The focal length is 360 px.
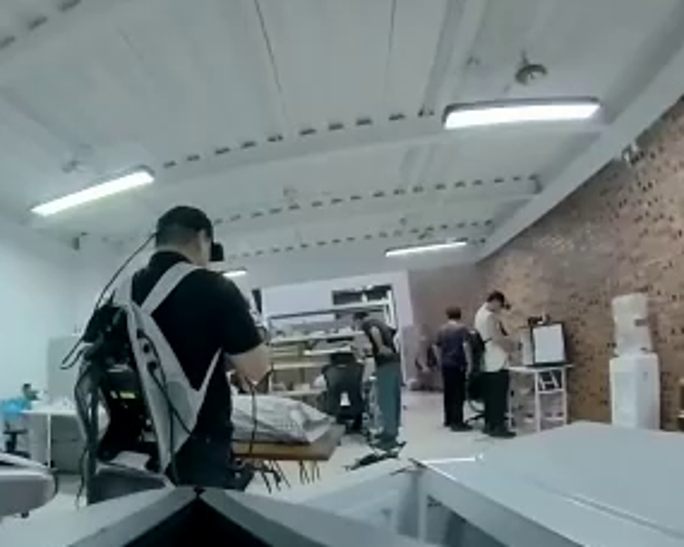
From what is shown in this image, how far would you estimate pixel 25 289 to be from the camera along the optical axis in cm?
275.2

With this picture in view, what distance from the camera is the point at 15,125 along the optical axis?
186.6 centimetres

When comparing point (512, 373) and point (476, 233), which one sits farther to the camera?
point (476, 233)

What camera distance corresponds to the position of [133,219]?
3.734 metres

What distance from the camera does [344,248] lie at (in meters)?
4.811

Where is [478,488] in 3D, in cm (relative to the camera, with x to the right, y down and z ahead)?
(12.4, 17.1, 28.4)

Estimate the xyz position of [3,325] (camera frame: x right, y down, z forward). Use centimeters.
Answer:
(-310.4, 41.1, 237.7)

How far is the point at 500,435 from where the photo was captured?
13.085 feet

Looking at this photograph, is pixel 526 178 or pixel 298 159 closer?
pixel 298 159

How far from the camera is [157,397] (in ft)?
2.456

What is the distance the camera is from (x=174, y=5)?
1.603 m

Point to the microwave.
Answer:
(639, 538)

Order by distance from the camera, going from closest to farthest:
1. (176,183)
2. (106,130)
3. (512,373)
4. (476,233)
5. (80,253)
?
1. (106,130)
2. (176,183)
3. (80,253)
4. (512,373)
5. (476,233)

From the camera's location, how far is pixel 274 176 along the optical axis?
3.636 metres

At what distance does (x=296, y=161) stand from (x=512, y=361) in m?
3.362

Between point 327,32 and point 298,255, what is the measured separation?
2.999 meters

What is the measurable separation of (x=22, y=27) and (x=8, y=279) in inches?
98.46

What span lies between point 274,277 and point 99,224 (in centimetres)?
231.7
